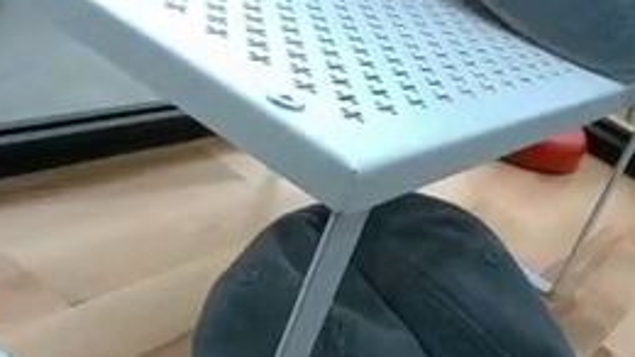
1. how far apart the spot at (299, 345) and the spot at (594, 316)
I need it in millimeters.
290
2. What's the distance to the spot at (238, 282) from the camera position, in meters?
0.278
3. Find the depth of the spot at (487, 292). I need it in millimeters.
283
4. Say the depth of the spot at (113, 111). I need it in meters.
0.453
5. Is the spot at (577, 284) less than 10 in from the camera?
No.
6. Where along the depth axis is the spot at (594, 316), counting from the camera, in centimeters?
43.4
